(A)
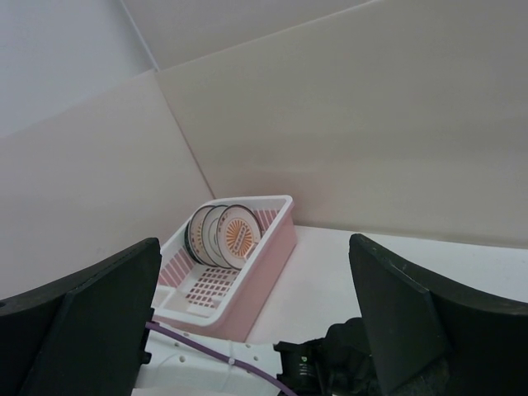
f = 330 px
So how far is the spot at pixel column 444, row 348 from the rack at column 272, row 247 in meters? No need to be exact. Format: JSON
{"estimate_m": 0.74}

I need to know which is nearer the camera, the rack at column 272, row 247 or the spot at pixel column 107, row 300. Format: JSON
{"estimate": "spot at pixel column 107, row 300"}

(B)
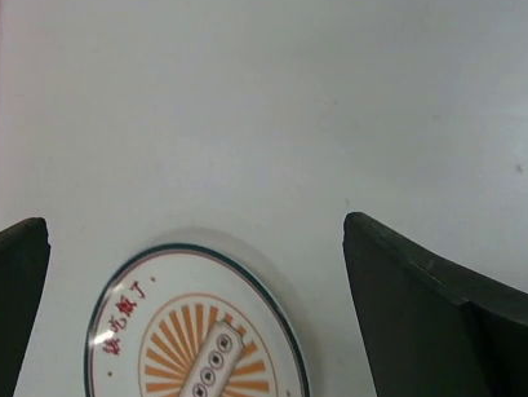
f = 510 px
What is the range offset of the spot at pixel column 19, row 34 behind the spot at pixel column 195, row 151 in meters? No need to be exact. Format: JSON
{"estimate_m": 0.11}

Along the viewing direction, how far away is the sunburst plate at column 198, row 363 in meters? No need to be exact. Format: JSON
{"estimate_m": 0.34}

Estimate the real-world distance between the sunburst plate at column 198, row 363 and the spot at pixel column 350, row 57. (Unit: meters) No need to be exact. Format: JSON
{"estimate_m": 0.21}

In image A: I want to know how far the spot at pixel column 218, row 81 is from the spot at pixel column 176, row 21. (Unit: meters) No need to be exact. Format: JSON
{"estimate_m": 0.19}

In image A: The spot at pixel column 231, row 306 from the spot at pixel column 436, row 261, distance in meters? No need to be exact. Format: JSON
{"estimate_m": 0.47}

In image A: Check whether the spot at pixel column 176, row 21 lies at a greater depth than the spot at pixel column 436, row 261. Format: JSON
{"estimate": true}

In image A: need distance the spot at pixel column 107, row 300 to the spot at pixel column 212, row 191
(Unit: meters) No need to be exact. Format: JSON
{"estimate_m": 1.09}

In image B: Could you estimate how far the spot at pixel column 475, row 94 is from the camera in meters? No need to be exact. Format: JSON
{"estimate_m": 0.27}

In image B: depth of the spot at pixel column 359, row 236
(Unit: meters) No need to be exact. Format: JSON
{"estimate_m": 0.14}

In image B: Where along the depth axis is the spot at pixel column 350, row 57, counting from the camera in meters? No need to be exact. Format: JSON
{"estimate_m": 0.30}

